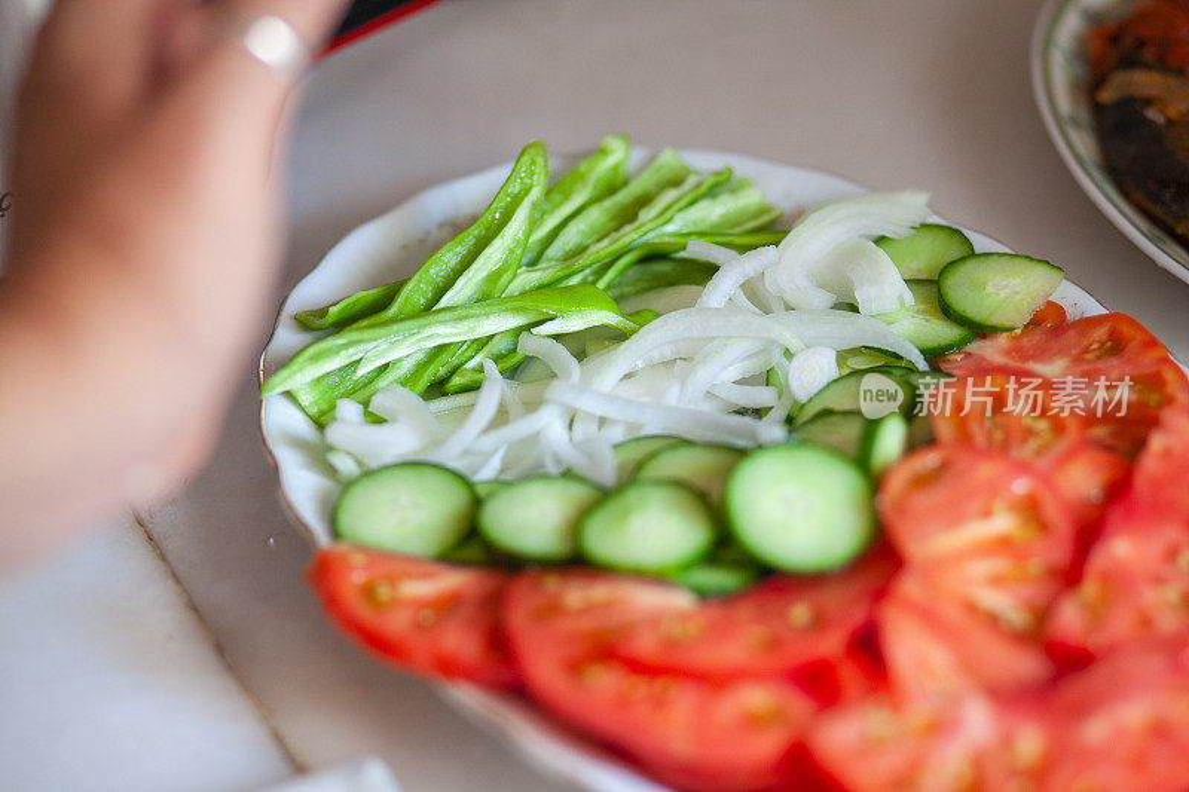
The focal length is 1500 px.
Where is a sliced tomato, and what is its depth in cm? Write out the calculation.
Location: (650, 700)
Edge pixels: (504, 599), (798, 774)
Size in pixels = sqrt((798 - 504)^2 + (774 - 599)^2) = 342 px
Physical size: about 6.7 cm
Depth = focal length * physical size / size in pixels = 1500 * 6.7 / 342 = 29.4 cm
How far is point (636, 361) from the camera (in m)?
0.40
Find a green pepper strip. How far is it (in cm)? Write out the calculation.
Location: (446, 332)
Edge pixels: (265, 382), (610, 299)
Size in pixels = sqrt((610 - 265)^2 + (382 - 299)^2) = 355 px
Physical size: about 9.4 cm
Depth = focal length * physical size / size in pixels = 1500 * 9.4 / 355 = 39.7 cm
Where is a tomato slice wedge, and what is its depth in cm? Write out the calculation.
Location: (764, 624)
Edge pixels: (619, 657), (895, 571)
Size in pixels = sqrt((895 - 619)^2 + (657 - 571)^2) = 289 px
Physical size: about 5.8 cm
Depth = focal length * physical size / size in pixels = 1500 * 5.8 / 289 = 30.1 cm
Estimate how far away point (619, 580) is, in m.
0.31
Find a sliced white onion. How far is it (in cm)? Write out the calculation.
Location: (668, 418)
Edge pixels: (546, 394), (786, 436)
Size in pixels = sqrt((786 - 546)^2 + (436 - 394)^2) = 244 px
Physical size: about 6.1 cm
Depth = focal length * physical size / size in pixels = 1500 * 6.1 / 244 = 37.5 cm
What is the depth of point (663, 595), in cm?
31.2
